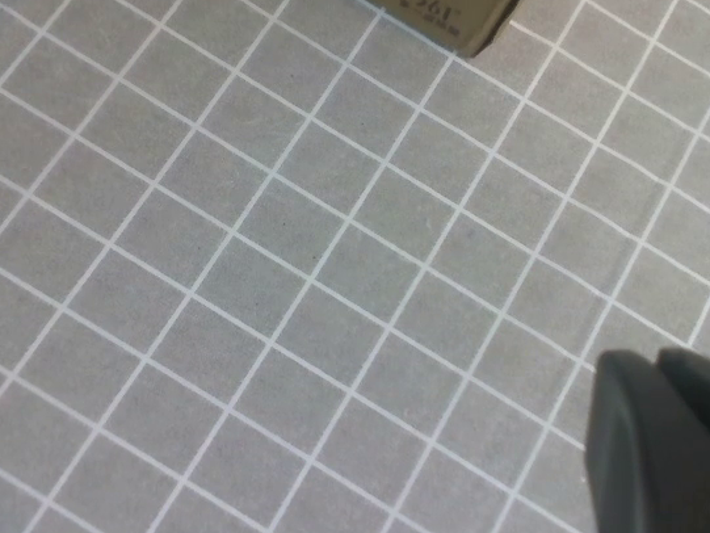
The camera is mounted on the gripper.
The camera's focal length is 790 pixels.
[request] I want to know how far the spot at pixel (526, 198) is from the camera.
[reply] 17.4 in.
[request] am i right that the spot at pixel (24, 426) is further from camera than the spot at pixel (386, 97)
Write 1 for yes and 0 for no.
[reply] 0
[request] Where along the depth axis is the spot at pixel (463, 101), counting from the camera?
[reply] 17.7 in.
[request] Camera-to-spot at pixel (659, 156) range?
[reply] 18.1 in.
